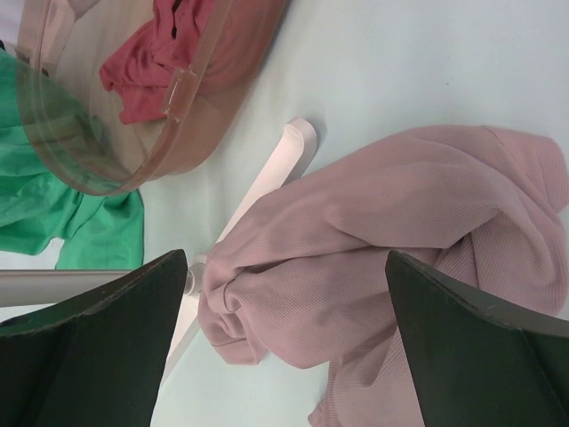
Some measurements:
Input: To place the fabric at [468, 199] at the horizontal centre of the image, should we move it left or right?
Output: left
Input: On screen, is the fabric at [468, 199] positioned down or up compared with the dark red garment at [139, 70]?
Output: down
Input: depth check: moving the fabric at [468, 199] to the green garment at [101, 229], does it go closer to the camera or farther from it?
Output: farther
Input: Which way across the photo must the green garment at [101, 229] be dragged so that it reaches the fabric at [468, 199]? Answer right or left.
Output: right
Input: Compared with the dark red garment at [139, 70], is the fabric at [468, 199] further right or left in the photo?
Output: right
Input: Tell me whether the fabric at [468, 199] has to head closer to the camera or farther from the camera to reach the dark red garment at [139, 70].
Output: farther
